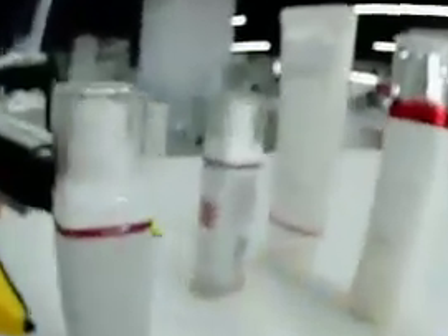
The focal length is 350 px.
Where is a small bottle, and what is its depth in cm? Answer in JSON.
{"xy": [101, 212], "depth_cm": 9.9}
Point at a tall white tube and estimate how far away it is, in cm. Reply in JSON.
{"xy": [417, 134], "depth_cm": 14.9}
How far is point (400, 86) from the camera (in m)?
0.16
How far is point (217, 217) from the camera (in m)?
0.19
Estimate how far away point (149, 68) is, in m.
4.15
